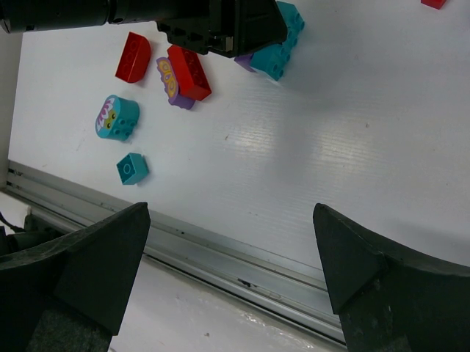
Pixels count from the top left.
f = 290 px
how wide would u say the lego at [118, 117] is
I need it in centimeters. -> 5.0 cm
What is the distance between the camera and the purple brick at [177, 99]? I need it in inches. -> 12.9 in
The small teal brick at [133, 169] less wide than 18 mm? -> No
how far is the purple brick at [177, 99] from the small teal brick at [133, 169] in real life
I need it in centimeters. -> 11.5 cm
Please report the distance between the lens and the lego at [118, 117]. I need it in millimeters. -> 377 mm
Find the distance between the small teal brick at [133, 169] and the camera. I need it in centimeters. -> 37.6 cm
